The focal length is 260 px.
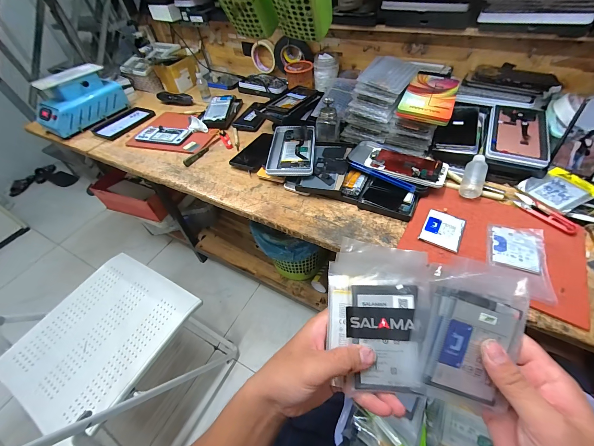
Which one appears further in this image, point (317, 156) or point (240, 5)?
point (317, 156)

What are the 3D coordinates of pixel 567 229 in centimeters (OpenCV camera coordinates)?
(44.7, 1.1, 43.2)

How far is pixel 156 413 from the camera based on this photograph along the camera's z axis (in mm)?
883

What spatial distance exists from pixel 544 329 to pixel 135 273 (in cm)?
94.0

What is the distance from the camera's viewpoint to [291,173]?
54.8cm

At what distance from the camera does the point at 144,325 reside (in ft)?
2.235

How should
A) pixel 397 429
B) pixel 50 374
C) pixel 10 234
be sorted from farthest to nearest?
1. pixel 10 234
2. pixel 50 374
3. pixel 397 429

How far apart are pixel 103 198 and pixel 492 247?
1209 millimetres

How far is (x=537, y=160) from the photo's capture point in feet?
1.574

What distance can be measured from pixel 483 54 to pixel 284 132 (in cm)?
49.2

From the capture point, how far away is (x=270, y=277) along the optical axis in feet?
3.510

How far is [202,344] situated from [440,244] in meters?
0.979

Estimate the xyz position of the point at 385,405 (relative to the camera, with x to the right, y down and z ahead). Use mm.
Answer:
(81, 168, 240)

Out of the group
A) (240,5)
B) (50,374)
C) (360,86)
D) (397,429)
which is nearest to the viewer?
(397,429)

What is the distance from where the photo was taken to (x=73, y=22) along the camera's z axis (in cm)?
114.6

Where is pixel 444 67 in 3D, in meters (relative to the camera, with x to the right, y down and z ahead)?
(0.363, -0.383, 0.646)

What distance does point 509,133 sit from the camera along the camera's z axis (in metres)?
0.528

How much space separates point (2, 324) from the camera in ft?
2.089

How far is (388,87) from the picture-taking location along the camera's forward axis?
0.531 meters

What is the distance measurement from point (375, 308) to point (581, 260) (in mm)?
386

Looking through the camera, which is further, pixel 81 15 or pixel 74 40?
pixel 81 15

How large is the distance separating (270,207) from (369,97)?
0.318 metres

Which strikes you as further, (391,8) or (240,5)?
(391,8)
